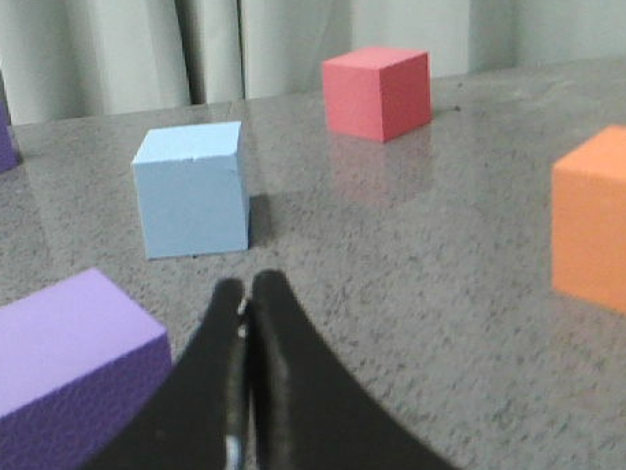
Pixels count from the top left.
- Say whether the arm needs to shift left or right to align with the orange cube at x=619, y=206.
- Going by the photo, right.
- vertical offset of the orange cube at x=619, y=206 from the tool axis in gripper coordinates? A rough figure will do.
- The gripper should go 2 in down.
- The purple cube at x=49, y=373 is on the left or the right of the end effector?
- I'm going with left.
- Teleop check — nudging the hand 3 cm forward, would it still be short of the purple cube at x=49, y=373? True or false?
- true
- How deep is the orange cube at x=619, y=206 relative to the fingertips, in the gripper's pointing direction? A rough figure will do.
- About 6 in along the axis.
